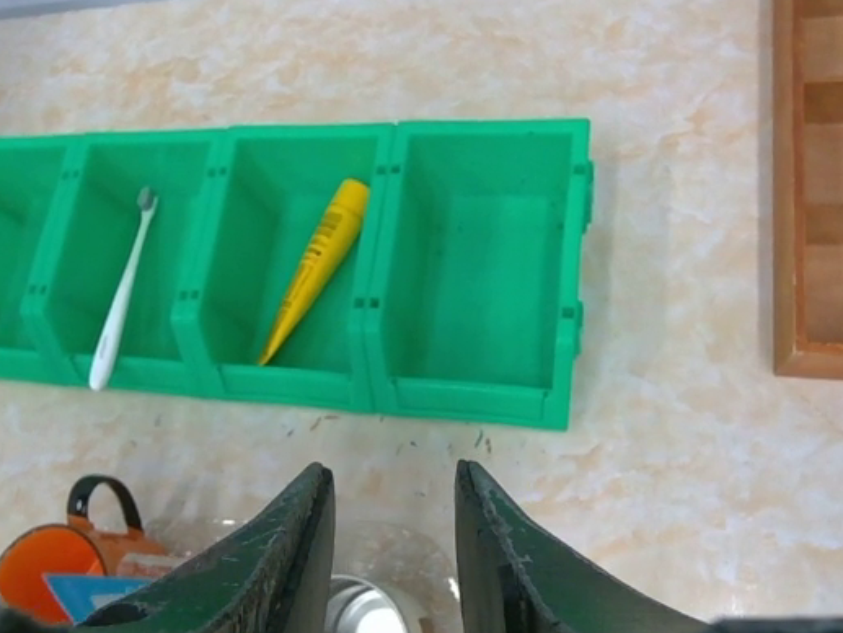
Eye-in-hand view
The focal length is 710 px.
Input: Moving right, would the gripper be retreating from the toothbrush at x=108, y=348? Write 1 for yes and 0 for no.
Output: 1
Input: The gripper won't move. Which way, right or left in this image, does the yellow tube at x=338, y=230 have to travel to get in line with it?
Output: right
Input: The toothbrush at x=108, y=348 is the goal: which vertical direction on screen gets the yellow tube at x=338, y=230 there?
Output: down
